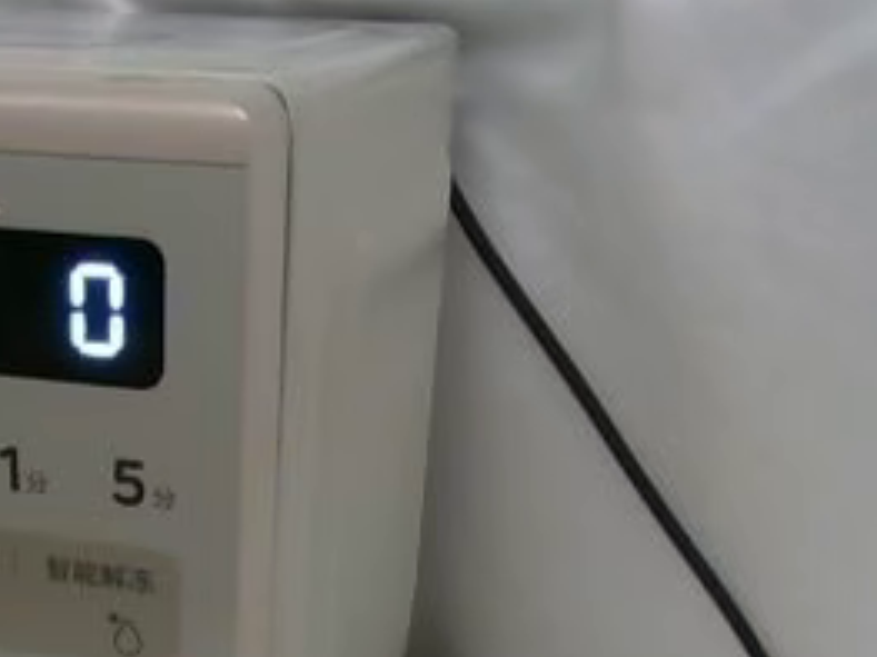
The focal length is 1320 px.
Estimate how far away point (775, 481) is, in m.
0.480
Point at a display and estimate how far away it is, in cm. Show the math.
Pixel: (8, 305)
Edges: (2, 374), (12, 227)
Size in pixels = sqrt((12 - 2)^2 + (374 - 227)^2) = 147 px
Real size: about 2.3 cm
Distance = focal length * real size / size in pixels = 1320 * 2.3 / 147 = 20.7 cm
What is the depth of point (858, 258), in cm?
44.0
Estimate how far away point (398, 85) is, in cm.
32.1
